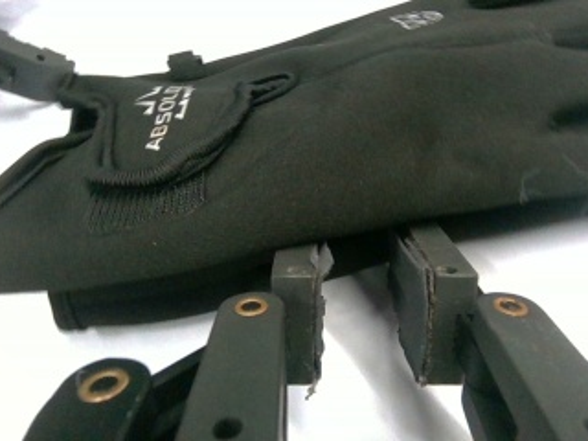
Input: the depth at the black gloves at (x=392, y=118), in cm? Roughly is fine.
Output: 9
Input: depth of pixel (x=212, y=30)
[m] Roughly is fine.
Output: 0.19
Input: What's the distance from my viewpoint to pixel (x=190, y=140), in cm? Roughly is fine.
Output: 10
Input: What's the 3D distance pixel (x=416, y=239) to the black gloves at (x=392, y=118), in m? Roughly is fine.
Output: 0.03
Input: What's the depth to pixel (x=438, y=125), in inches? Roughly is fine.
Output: 4
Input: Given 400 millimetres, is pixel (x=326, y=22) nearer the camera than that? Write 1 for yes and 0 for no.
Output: 1
